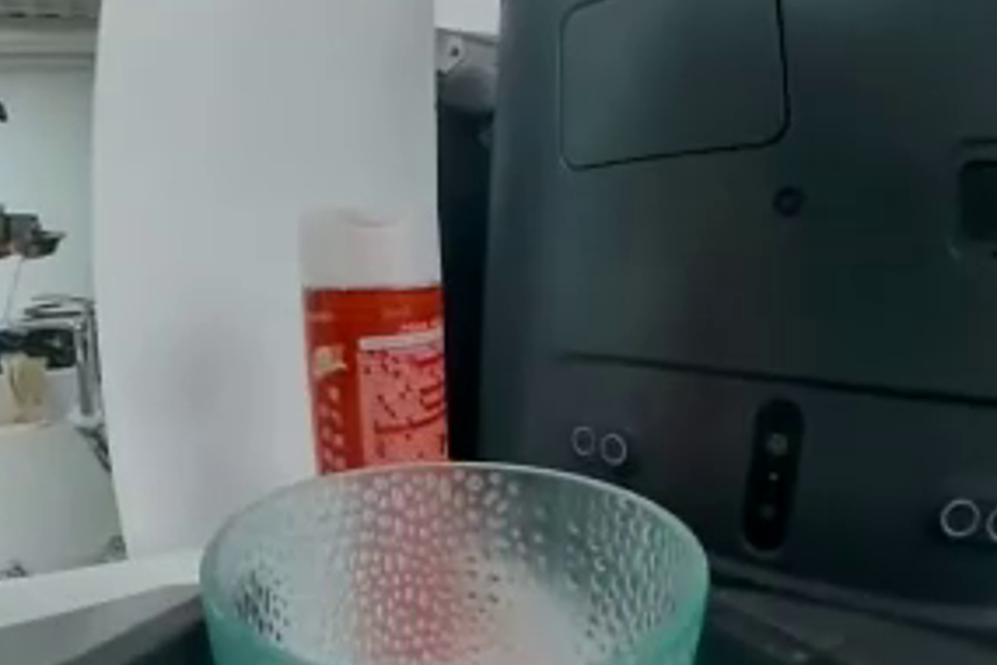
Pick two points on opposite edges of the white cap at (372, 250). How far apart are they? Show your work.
Physical span ≈ 5.6 cm
Endpoints: (299, 250), (439, 250)
Span in pixels = 439 - 299 = 140 px
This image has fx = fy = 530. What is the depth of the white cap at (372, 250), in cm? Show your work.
Distance from the camera = focal length × physical span / span in pixels = 530 × 5.6 / 140 = 21.2 cm
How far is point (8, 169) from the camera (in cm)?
269.0
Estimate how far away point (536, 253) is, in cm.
39.4
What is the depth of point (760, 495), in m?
0.286
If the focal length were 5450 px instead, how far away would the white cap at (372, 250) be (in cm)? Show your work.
Distance from the camera = focal length × physical span / span in pixels = 5450 × 5.6 / 140 = 218.0 cm
